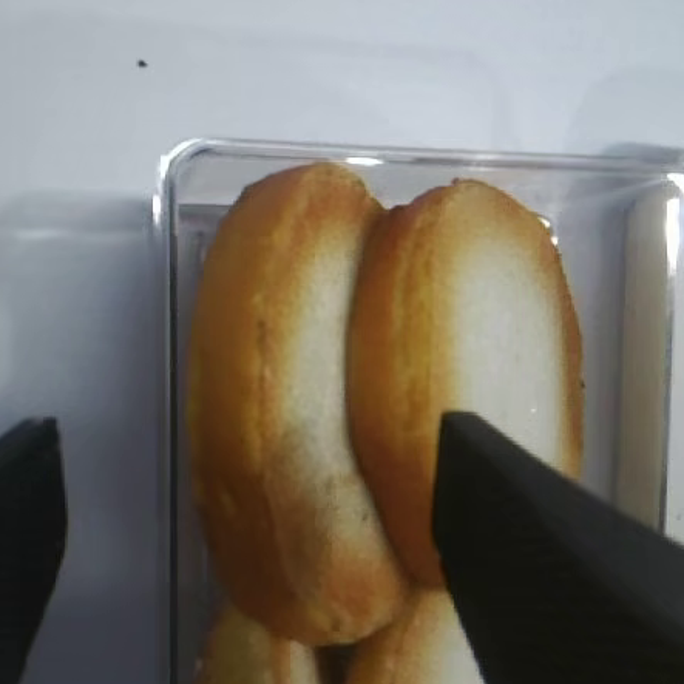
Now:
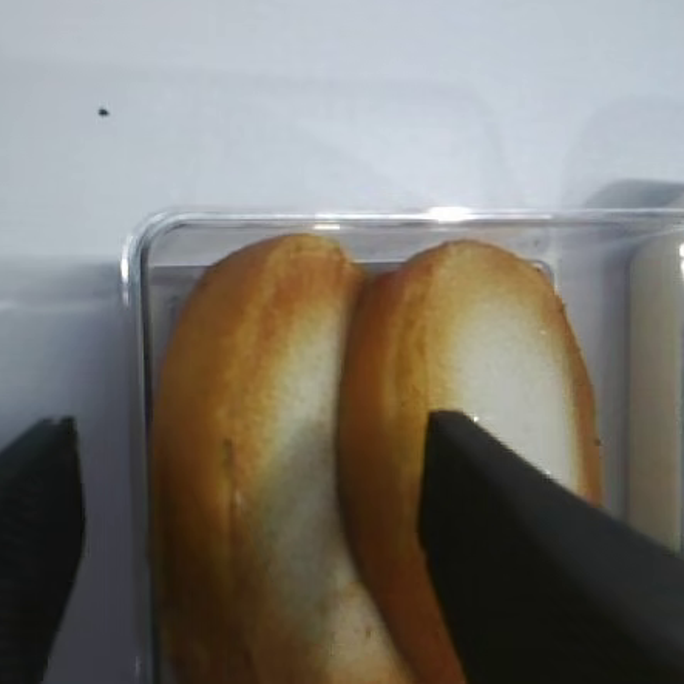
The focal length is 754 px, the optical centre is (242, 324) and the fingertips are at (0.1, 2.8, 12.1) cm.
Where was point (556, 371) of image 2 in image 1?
[548, 312]
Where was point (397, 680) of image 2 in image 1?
[386, 566]
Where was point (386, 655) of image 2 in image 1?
[378, 542]
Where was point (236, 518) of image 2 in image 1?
[264, 388]
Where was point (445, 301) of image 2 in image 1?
[452, 231]
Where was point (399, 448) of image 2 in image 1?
[403, 353]
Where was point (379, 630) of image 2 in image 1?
[373, 518]
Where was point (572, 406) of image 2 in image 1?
[560, 347]
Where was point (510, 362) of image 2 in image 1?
[506, 295]
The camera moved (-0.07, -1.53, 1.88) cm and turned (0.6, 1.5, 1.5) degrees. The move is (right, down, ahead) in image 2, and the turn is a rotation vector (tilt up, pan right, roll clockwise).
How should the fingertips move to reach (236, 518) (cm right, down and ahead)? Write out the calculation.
In image 1: (264, 388)
Lens distortion: small
With the camera's turn undone = (264, 388) rotated by (-0.6, -1.5, -1.5) degrees = (246, 396)
Parallax in y = 396 − 518 = -122 px
Pixels from centre = 396 − 324 = 72 px
Depth = (focal length × move down − pixels from centre × move ahead) ÷ parallax = (754 × (-1.53) − 72 × 1.88) ÷ (-122) = (-1153.62 − 135.36) ÷ (-122) = -1288.98 ÷ (-122) = 10.6 cm
Right of the camera = (x − centre x) × depth ÷ focal length = (236 − 242) × 10.6 ÷ 754 = -0.1 cm
Down from the camera = (y − centre y) × depth ÷ focal length = (518 − 324) × 10.6 ÷ 754 = 2.7 cm
From the fingertips = (right, down, depth) − fingertips = (-0.1, 2.7, 10.6) − (0.1, 2.8, 12.1) = (-0.2, -0.1, -1.5) cm
Would closing now pinch that exact spot? yes
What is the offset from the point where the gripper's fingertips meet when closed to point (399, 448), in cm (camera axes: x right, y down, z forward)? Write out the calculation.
In image 1: (403, 353)
Lens distortion: small
With the camera's turn undone = (403, 353) rotated by (-0.6, -1.5, -1.5) degrees = (383, 357)
Parallax in y = 357 − 448 = -91 px
Pixels from centre = 357 − 324 = 33 px
Depth = (focal length × move down − pixels from centre × move ahead) ÷ parallax = (754 × (-1.53) − 33 × 1.88) ÷ (-91) = (-1153.62 − 62.04) ÷ (-91) = -1215.66 ÷ (-91) = 13.4 cm
Right of the camera = (x − centre x) × depth ÷ focal length = (399 − 242) × 13.4 ÷ 754 = 2.8 cm
Down from the camera = (y − centre y) × depth ÷ focal length = (448 − 324) × 13.4 ÷ 754 = 2.2 cm
From the fingertips = (right, down, depth) − fingertips = (2.8, 2.2, 13.4) − (0.1, 2.8, 12.1) = (2.7, -0.6, 1.3) cm
Would closing now pinch that exact spot? maybe
